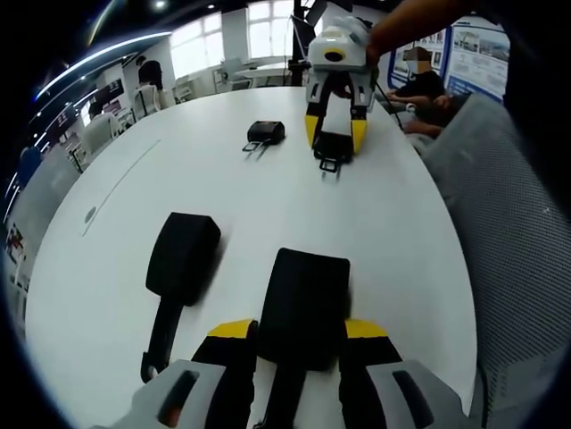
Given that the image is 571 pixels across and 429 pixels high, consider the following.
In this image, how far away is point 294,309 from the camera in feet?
0.336

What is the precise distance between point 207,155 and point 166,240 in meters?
0.185

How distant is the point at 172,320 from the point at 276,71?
2.061 metres

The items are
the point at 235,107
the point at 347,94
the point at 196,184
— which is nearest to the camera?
the point at 196,184

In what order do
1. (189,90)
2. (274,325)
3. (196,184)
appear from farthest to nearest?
(189,90) → (196,184) → (274,325)

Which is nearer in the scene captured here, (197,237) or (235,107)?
(197,237)

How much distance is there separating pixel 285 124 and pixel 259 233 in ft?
0.806

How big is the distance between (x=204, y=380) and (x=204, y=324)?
0.086 metres

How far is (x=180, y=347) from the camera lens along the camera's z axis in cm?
10.6

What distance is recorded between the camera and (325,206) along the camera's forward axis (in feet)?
0.610

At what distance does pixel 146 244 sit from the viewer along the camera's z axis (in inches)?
6.40

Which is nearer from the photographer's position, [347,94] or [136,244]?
[136,244]

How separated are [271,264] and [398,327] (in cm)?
11.3

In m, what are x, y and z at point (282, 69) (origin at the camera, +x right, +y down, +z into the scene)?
(-0.113, -1.552, 1.344)

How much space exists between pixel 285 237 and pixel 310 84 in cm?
23.2

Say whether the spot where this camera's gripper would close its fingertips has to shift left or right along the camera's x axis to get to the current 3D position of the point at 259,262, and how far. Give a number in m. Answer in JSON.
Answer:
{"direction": "left", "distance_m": 0.032}

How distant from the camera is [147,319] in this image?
11.5 cm

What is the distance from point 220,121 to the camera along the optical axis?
350mm

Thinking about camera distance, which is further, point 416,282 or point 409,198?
point 409,198

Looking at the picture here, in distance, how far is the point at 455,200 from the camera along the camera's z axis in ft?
0.646

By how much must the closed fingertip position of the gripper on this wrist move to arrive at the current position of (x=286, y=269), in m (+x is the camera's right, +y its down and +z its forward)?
(-0.008, -0.034, 0.000)

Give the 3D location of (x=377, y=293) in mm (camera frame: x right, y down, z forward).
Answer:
(65, 50, 131)

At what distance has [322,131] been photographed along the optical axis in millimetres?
241

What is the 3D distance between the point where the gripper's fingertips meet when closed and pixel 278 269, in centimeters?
3.6

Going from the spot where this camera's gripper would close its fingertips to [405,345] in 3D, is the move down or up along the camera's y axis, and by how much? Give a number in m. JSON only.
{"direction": "down", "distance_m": 0.028}

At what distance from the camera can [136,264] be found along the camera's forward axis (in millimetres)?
148

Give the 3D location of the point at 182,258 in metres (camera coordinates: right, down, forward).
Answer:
(-0.083, 0.022, 0.122)
